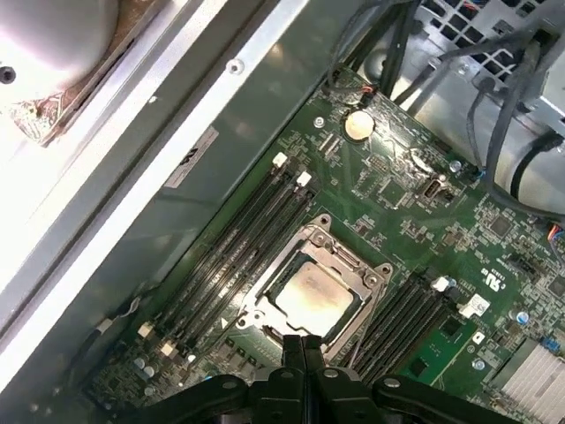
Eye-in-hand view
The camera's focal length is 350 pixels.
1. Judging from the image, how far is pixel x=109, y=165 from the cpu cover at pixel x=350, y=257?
17.7 cm
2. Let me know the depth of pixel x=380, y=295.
24.5 cm
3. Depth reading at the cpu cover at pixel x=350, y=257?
24.2 cm
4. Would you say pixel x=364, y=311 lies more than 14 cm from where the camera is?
Yes
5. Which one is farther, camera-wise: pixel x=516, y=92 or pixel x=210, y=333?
Pixel x=210, y=333
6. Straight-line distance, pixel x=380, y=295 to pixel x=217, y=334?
11.9 cm
